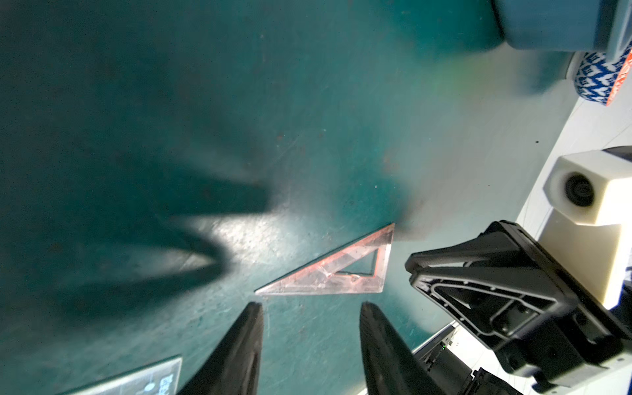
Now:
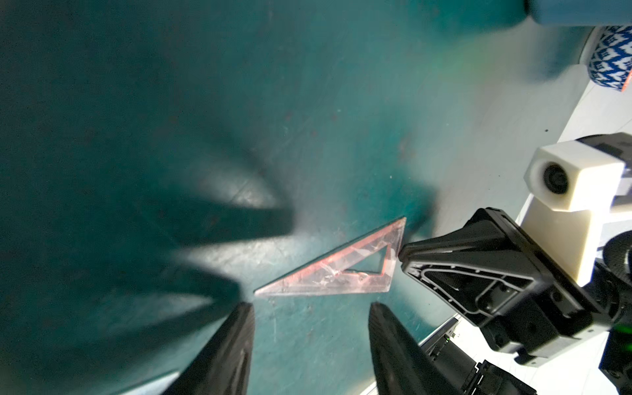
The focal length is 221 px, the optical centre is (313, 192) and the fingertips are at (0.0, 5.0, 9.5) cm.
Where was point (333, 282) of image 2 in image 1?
[326, 283]
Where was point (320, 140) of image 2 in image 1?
[308, 155]
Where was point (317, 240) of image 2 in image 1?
[307, 243]
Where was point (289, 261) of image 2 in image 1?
[281, 261]
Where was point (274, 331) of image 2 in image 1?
[268, 326]
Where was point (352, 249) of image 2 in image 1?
[343, 252]
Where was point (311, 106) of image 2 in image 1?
[299, 126]
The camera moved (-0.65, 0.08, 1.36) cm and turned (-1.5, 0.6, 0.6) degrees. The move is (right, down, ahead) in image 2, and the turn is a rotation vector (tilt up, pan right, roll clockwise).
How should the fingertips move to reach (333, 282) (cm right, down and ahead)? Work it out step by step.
In image 1: (326, 283)
Lens distortion: small
Without the rotation = (326, 283) rotated by (1.5, -0.6, -0.6) degrees = (324, 276)
Parallax in x = 324 - 333 = -9 px, too small to triangulate
Estimated depth ~ 13.8 cm
Right of the camera ~ 1.2 cm
Down from the camera ~ 5.3 cm
Offset = (right, down, depth) - fingertips = (1.2, 5.3, 13.8) - (0.0, 5.0, 9.5) = (1.2, 0.3, 4.3) cm
Between the fingers? no
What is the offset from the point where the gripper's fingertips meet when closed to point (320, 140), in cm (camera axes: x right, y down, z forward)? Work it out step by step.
In image 1: (308, 155)
Lens distortion: small
Without the rotation = (308, 155) rotated by (1.5, -0.6, -0.6) degrees = (305, 149)
Parallax in x = 305 - 320 = -15 px
Pixels from centre = 305 - 313 = -8 px
Depth = (focal length * move right - pixels from centre * move ahead) / parallax = (221 * (-0.65) - (-8) * 1.36) / (-15) = (-143.65 - (-10.88)) / (-15) = -132.77 / (-15) = 8.9 cm
Right of the camera ~ 0.3 cm
Down from the camera ~ -1.9 cm
Offset = (right, down, depth) - fingertips = (0.3, -1.9, 8.9) - (0.0, 5.0, 9.5) = (0.3, -6.9, -0.6) cm
Between the fingers? no
